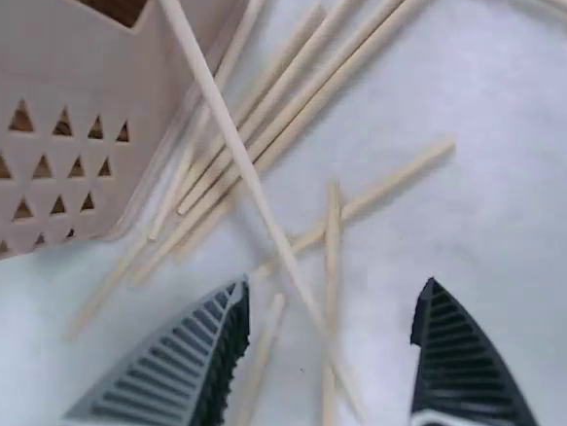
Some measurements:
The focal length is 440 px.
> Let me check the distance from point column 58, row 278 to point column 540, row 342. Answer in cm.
Approx. 20.7 cm
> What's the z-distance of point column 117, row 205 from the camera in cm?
Approx. 18.5 cm
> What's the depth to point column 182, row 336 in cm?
Approx. 10.7 cm
